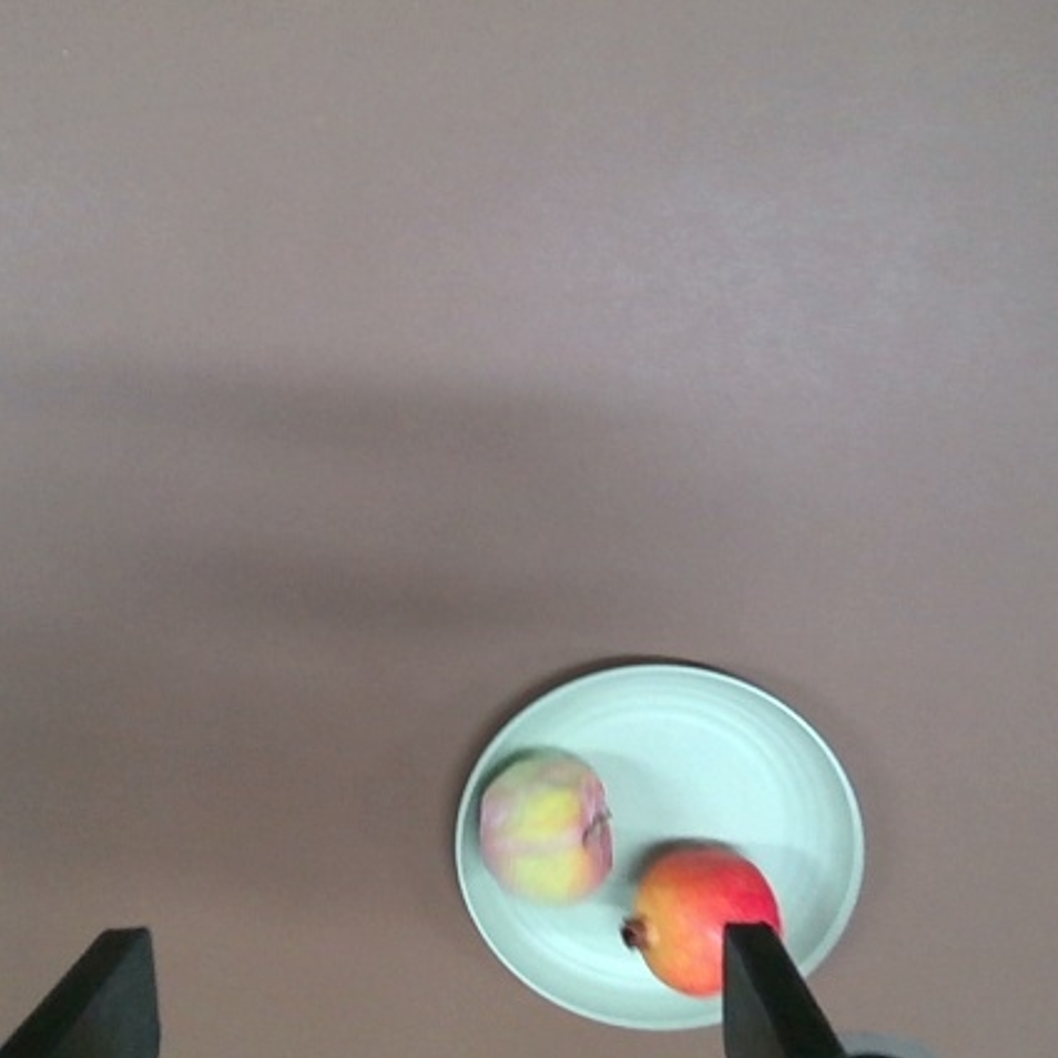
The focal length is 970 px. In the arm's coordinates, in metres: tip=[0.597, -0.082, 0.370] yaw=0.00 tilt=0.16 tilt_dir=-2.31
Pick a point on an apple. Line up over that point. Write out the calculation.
Apple: pixel (543, 810)
Spot straight below the gripper: (549, 542)
Gap right in the picture ≈ 0.000 m
Gap up in the picture ≈ -0.127 m
Picture right, in the arm's axes = (cos(yaw), sin(yaw)) = (cos(0.00), sin(0.00)) = (1.000, 0.000)
Picture up, in the arm's axes = (-sin(yaw), cos(yaw)) = (0.000, 1.000)
Move = gap right × picture right + gap up × picture up = 0.000 × (1.000, 0.000) + (-0.127) × (0.000, 1.000) = (0.000, -0.127) m
Goal = tip + move = (0.597, -0.082) + (0.000, -0.127) = (0.597, -0.209) m
Distance to move = √(0.000² + (-0.127)²) = 0.127 m
Lined up before the move (within 0.02 m)? 0.127 ≥ 0.02, so no
